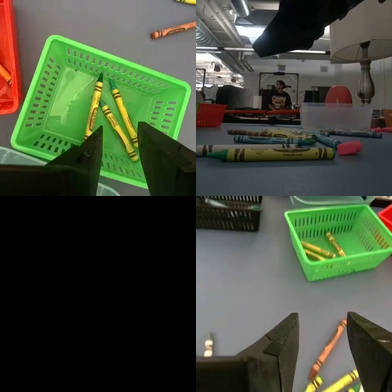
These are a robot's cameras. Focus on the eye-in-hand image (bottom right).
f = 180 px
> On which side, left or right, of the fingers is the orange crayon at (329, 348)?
Right for the orange crayon at (329, 348).
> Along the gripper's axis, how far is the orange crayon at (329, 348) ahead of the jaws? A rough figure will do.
Approx. 9 cm.
